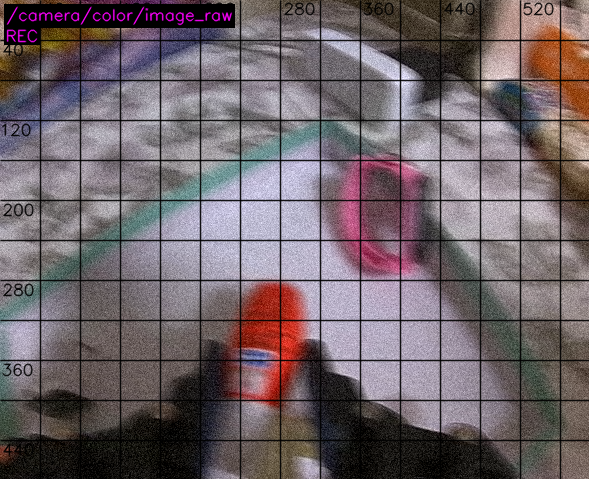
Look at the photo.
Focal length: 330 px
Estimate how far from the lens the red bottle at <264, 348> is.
approximately 10.8 cm

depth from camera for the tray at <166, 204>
approximately 19.0 cm

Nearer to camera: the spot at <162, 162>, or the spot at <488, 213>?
the spot at <488, 213>

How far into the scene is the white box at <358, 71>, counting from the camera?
approximately 21.8 cm

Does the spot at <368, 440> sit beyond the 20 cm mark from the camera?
no

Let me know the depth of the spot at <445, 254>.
approximately 16.2 cm

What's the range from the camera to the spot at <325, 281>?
approximately 18.0 cm

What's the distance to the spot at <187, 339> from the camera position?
approximately 17.0 cm

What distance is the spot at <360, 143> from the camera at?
approximately 19.1 cm

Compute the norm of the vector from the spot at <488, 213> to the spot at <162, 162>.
approximately 24.9 cm

